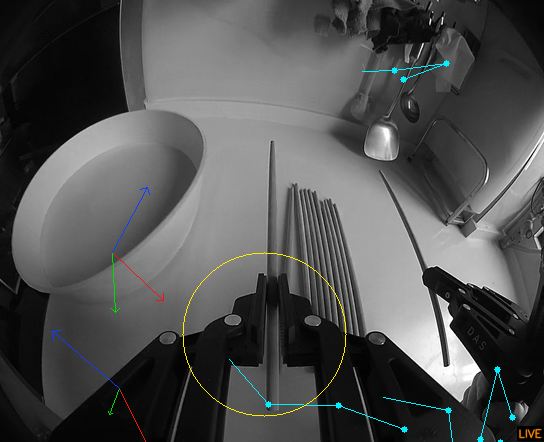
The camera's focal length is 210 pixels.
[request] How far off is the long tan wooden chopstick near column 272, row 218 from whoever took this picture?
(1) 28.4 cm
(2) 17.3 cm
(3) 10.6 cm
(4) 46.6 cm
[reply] 2
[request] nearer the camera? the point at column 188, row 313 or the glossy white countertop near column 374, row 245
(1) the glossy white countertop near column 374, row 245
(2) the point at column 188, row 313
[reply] 2
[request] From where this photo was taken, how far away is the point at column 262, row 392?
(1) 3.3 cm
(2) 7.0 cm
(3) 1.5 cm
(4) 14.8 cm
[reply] 4
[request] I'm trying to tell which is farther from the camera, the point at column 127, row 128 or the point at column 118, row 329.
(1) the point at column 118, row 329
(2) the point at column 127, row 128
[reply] 2
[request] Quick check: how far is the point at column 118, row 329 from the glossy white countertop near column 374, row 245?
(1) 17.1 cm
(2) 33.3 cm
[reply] 2
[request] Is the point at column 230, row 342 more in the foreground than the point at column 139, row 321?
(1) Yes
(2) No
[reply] 1
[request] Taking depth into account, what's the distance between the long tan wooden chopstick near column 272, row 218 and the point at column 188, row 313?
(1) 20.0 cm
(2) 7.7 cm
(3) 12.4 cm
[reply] 3
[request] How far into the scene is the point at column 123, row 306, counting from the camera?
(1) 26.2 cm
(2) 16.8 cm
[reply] 2
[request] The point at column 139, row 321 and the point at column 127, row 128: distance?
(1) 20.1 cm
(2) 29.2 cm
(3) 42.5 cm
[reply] 2
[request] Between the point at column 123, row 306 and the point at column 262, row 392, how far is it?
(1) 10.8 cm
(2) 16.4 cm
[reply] 2
